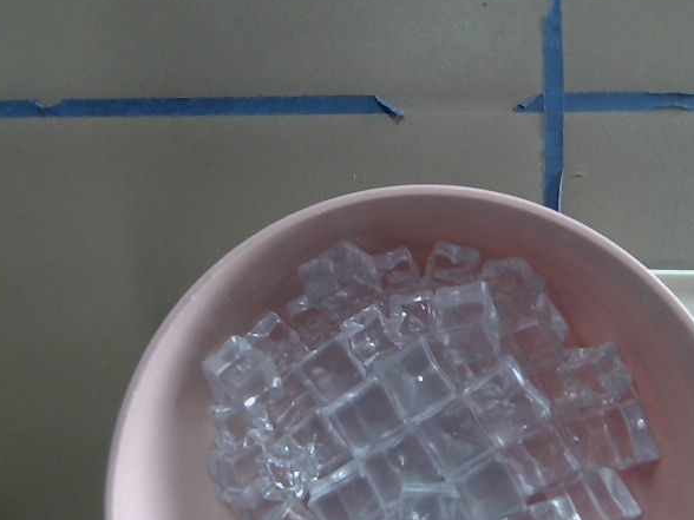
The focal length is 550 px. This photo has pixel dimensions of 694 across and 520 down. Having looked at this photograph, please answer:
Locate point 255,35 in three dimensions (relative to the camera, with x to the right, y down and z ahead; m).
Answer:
(-0.049, -0.119, 0.292)

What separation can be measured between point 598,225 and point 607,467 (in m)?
0.119

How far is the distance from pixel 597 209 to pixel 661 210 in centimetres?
3.1

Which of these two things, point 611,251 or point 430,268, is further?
point 430,268

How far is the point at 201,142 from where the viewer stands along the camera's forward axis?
0.948 ft

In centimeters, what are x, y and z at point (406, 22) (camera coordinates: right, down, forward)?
(3.1, -12.4, 28.6)

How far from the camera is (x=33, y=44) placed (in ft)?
0.983

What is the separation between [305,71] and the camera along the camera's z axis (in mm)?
288

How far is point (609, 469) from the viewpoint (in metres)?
0.207

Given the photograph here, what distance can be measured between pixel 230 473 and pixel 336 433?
48 millimetres

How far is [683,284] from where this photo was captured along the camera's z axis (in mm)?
264

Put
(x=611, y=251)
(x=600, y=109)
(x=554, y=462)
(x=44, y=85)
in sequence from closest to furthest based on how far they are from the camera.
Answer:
1. (x=611, y=251)
2. (x=554, y=462)
3. (x=600, y=109)
4. (x=44, y=85)

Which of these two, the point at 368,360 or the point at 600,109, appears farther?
the point at 600,109

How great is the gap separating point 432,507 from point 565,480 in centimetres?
5.1

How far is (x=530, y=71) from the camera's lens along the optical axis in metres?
0.280

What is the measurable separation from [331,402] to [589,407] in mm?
99

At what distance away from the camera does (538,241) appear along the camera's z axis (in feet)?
0.613

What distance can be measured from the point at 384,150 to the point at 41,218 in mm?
185

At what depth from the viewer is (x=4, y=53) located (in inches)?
11.83

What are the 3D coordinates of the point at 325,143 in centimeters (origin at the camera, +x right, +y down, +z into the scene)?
(-1.1, -6.1, 28.4)

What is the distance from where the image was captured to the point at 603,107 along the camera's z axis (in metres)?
0.276

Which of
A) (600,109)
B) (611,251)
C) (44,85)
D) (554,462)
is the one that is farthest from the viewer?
(44,85)

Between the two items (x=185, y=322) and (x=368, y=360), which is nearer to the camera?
(x=185, y=322)
